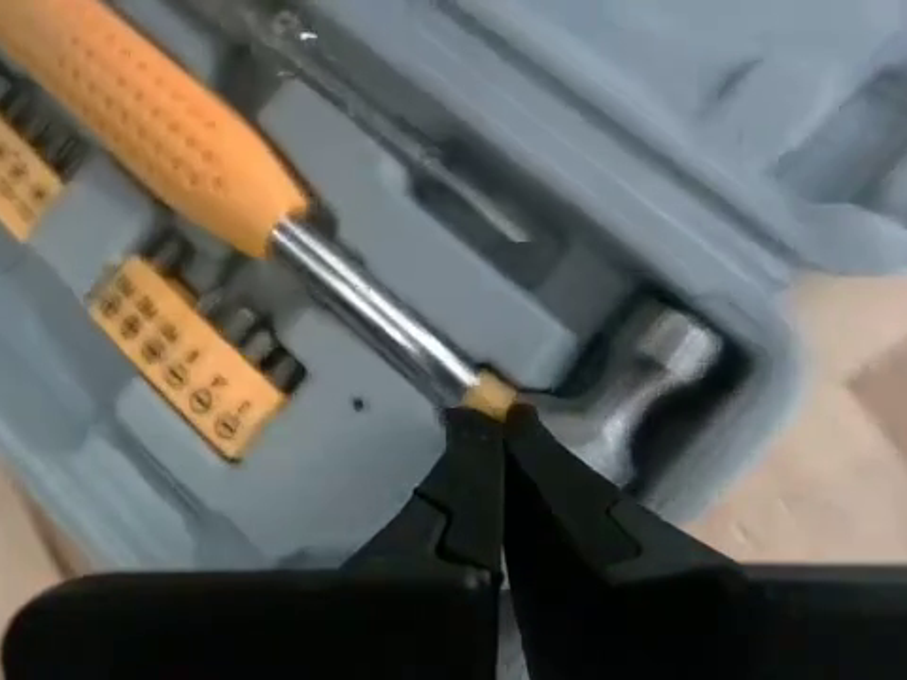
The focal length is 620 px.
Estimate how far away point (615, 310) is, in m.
0.109
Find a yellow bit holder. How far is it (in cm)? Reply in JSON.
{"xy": [222, 393], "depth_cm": 12.1}
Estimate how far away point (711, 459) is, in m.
0.105
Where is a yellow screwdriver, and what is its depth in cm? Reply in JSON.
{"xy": [171, 131], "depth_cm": 11.9}
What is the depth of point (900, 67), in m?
0.110
